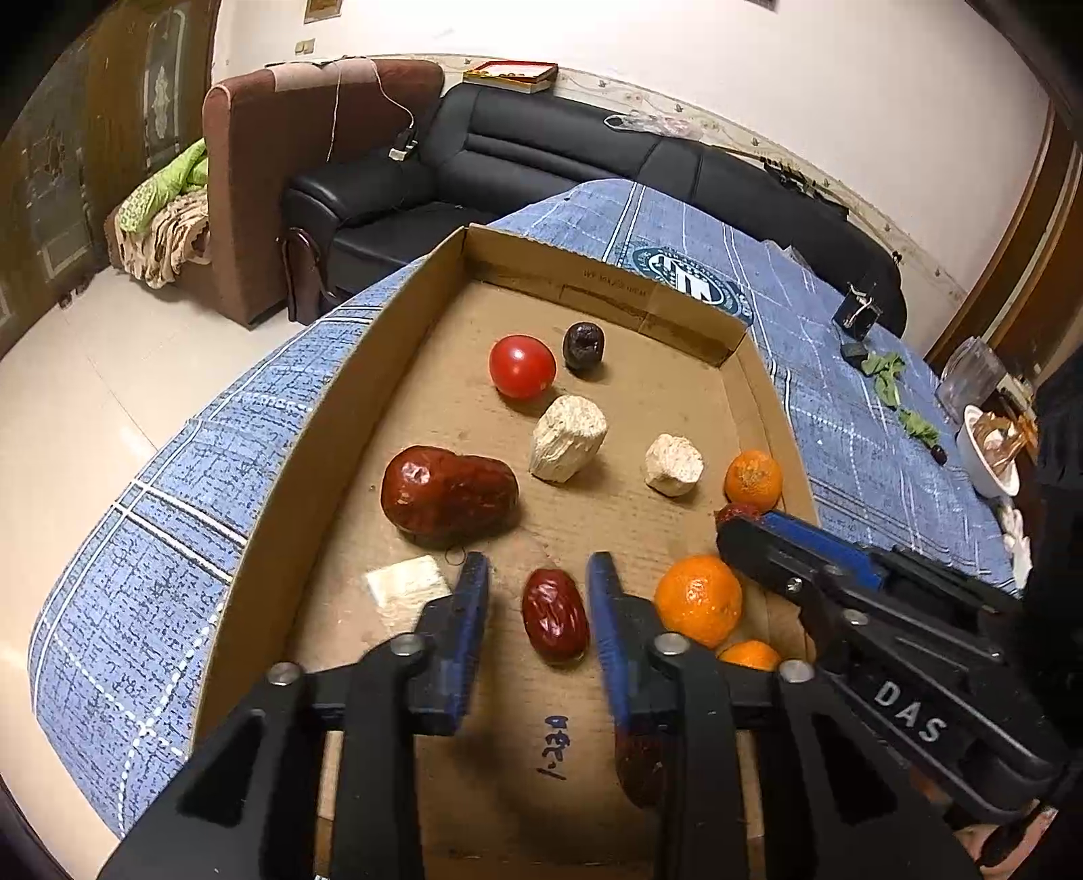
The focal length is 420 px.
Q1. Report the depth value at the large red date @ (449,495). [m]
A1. 0.133 metres

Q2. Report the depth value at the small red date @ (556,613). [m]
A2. 0.121 metres

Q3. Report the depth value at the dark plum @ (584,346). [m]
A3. 0.213 metres

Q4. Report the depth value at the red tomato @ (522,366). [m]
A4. 0.181 metres

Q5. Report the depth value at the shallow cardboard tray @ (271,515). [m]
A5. 0.106 metres

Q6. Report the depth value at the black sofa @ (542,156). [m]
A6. 1.135 metres

